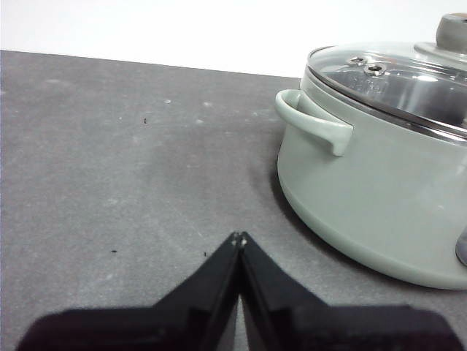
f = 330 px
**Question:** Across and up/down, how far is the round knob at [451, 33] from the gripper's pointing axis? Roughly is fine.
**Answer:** right: 17 cm and up: 9 cm

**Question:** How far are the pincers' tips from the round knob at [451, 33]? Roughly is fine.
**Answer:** about 26 cm

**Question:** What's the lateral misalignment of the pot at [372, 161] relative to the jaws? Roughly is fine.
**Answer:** right: 9 cm

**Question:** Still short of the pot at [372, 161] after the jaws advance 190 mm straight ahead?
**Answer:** no

